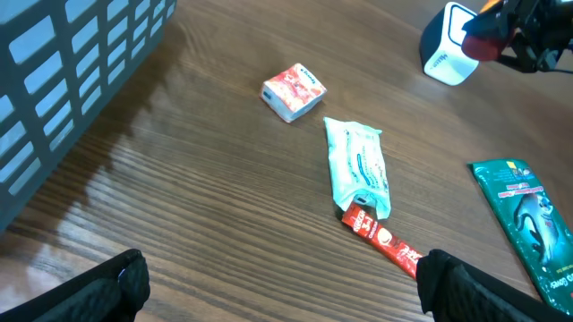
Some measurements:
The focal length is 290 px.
[INFO] straight-line distance the surface at (436, 86) to the surface at (546, 17): 19.3 centimetres
[INFO] distance the surface at (528, 287) to the surface at (252, 173): 39.5 centimetres
[INFO] viewer distance to the surface at (492, 82): 64.3 centimetres
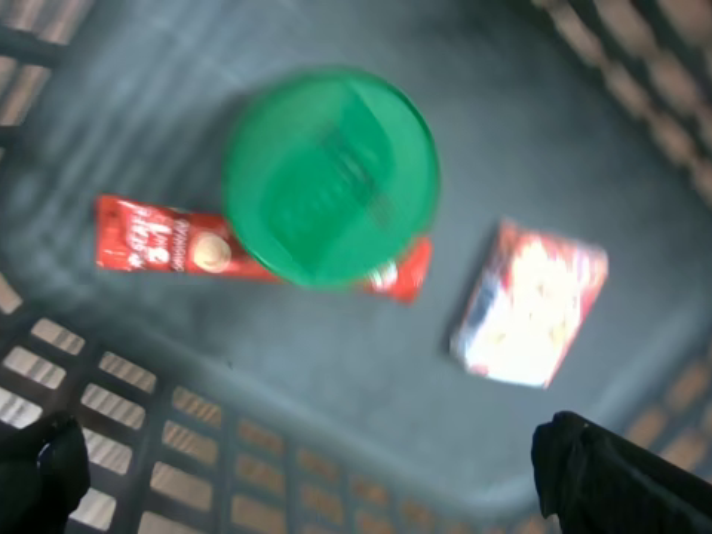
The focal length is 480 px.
[INFO] straight-line distance the surface at (441, 263) to the surface at (582, 245): 7.9 centimetres
[INFO] distance the surface at (556, 215) to the surface at (111, 147): 21.9 centimetres
[INFO] viewer distance to the surface at (111, 147): 19.9 centimetres
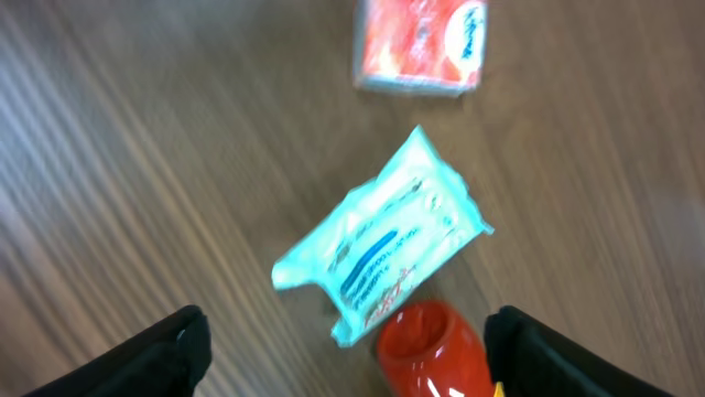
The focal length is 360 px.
[INFO] straight-line distance the surface at (219, 315) to the surface at (651, 308): 35.9 centimetres
[INFO] distance the surface at (164, 147) to the surface at (444, 349): 19.5 centimetres
[INFO] viewer distance to the surface at (164, 147): 20.1 centimetres
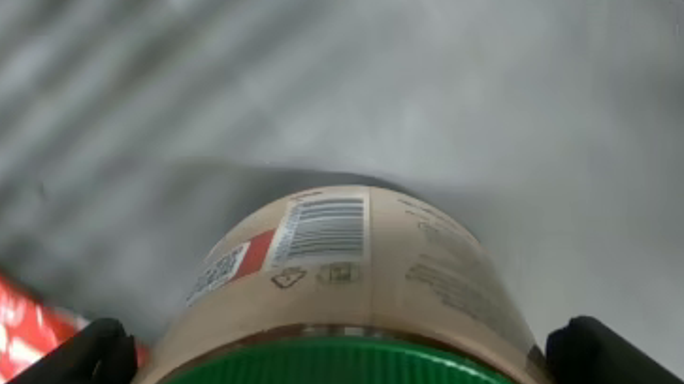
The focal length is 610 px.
[INFO] straight-line distance the surface at (453, 95) to the surface at (336, 80): 2.3 centimetres
[INFO] distance the surface at (42, 159) to the surface at (381, 356): 9.4 centimetres
[INFO] viewer distance to the surface at (81, 40): 12.0 centimetres
